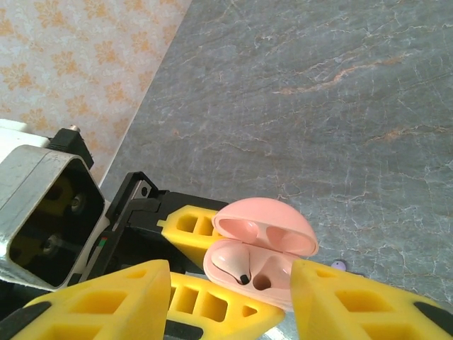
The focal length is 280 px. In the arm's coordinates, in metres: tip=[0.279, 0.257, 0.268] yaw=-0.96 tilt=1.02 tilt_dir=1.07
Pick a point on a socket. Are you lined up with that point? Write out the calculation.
Socket: at (262, 282)
Spot straight below the gripper: (273, 275)
Gap right in the picture ≈ -0.005 m
Gap up in the picture ≈ -0.002 m
Picture right, in the arm's axes = (cos(yaw), sin(yaw)) = (cos(-0.96), sin(-0.96)) = (0.574, -0.819)
Picture up, in the arm's axes = (-sin(yaw), cos(yaw)) = (0.819, 0.574)
Move = gap right · picture right + gap up · picture up = -0.005 · (0.574, -0.819) + (-0.002) · (0.819, 0.574) = (-0.005, 0.003) m
Goal = tip + move = (0.279, 0.257) + (-0.005, 0.003) = (0.274, 0.260) m
Distance to move = √((-0.005)² + 0.003²) = 0.006 m
Lined up (within 0.02 m)? 0.006 < 0.02, so yes
